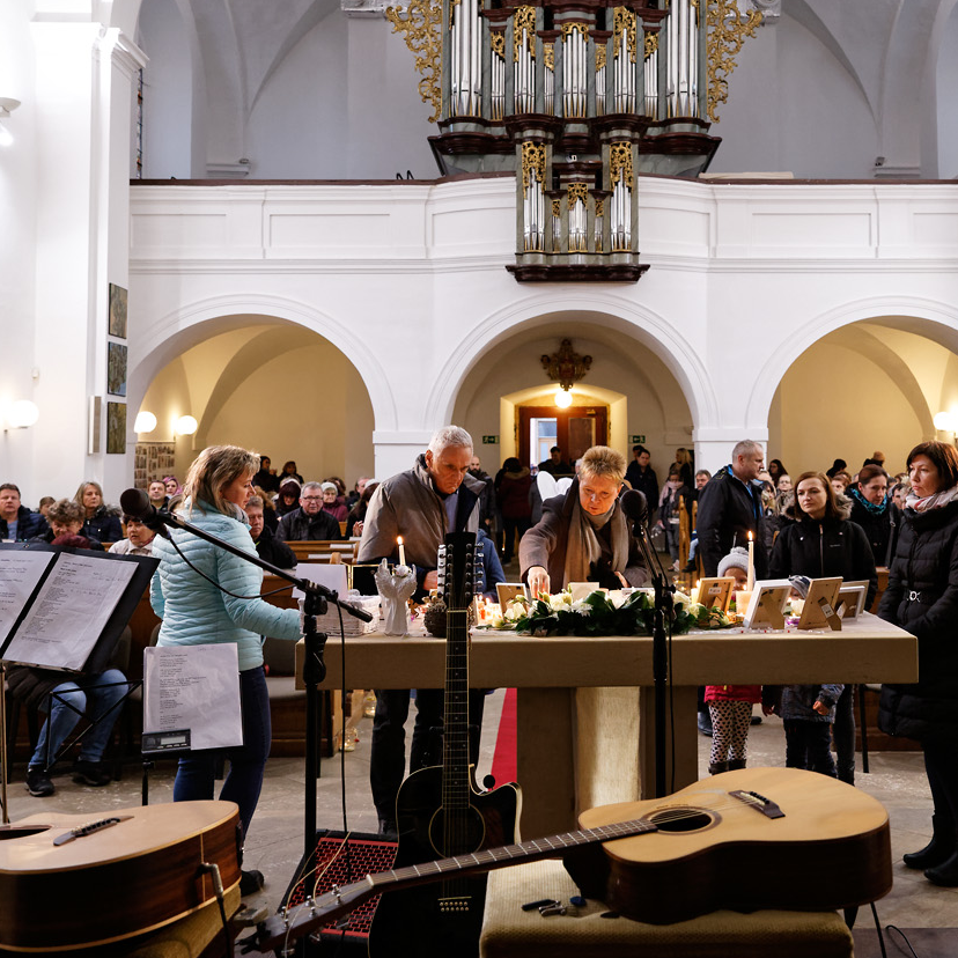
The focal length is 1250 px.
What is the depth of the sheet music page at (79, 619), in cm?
312.5
